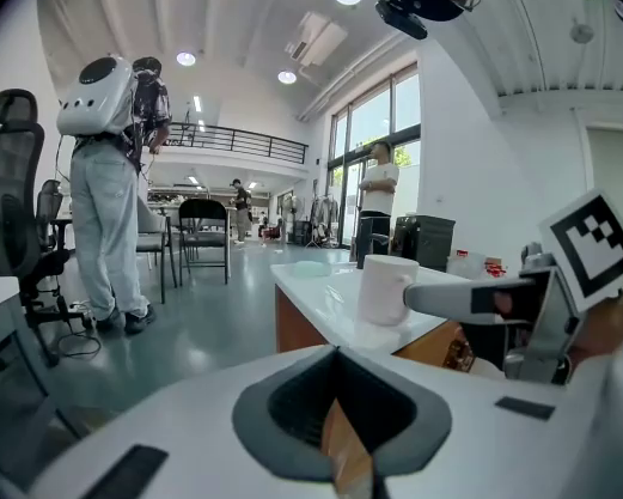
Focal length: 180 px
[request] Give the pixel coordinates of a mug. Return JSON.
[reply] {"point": [385, 287]}
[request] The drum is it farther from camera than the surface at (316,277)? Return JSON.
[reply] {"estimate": null}
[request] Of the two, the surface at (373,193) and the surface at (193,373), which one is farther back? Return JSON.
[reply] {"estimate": "surface at (373,193)"}
